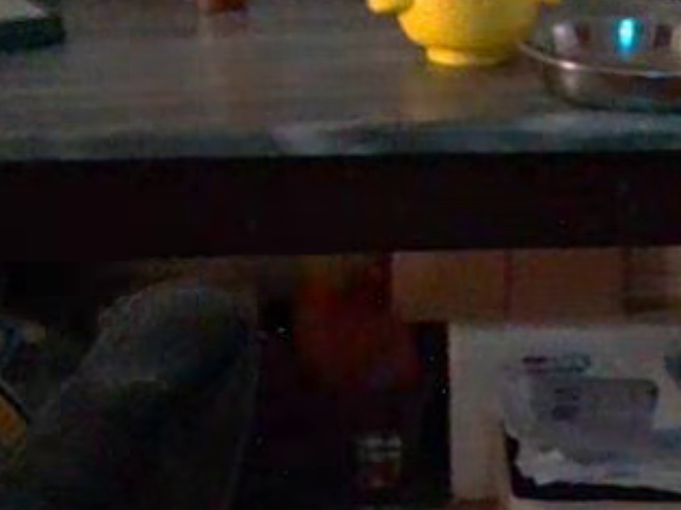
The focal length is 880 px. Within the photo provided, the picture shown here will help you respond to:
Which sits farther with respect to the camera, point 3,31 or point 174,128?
point 3,31

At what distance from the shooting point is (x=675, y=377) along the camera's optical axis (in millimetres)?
964

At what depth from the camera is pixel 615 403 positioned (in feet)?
3.120

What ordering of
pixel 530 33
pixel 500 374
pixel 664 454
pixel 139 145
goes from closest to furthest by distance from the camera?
pixel 139 145
pixel 530 33
pixel 664 454
pixel 500 374

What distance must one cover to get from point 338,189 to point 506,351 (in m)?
0.592

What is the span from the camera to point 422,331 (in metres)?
1.100

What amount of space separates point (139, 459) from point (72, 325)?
103.4 cm

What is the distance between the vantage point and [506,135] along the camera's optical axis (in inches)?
19.06

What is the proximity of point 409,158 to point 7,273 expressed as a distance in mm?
719

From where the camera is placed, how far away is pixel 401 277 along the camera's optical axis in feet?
3.388

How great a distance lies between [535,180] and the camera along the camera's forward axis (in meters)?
0.498

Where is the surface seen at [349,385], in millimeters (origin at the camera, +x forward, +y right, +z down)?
(1131, 13, 168)

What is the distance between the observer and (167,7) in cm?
81.1

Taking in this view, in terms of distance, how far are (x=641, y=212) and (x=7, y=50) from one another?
1.499 ft

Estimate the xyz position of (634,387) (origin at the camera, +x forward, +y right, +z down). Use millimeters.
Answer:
(962, 336, 152)

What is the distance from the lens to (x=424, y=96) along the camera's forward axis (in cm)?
53.5

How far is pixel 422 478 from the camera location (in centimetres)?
119.7

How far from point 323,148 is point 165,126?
0.086m

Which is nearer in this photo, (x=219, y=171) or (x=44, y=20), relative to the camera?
(x=219, y=171)

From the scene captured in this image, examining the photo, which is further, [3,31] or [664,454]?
[664,454]

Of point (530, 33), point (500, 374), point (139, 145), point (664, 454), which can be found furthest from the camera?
point (500, 374)

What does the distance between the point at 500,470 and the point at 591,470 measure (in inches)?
5.77

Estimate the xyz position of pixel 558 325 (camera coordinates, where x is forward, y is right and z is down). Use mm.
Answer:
(1032, 263, 85)
